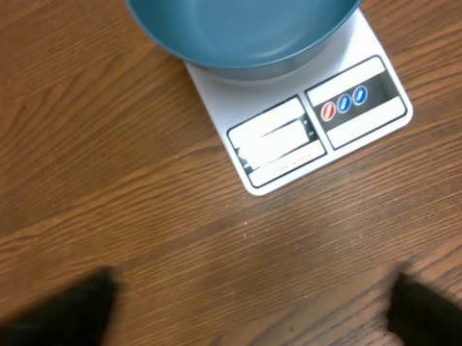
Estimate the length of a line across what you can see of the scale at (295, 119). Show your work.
Physical size ≈ 15.2 cm
Edge pixels: (219, 132), (385, 52)
Size in the image = √((385 - 219)² + (132 - 52)²) = 184 px
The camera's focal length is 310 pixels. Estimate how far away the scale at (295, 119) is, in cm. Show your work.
Distance from the camera = focal length × physical size / size in the image = 310 × 15.2 / 184 = 25.6 cm
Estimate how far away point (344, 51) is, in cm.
25.6
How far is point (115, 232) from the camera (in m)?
0.29
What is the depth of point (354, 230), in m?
0.26
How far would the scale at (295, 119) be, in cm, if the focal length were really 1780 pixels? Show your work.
Distance from the camera = focal length × physical size / size in the image = 1780 × 15.2 / 184 = 147.0 cm
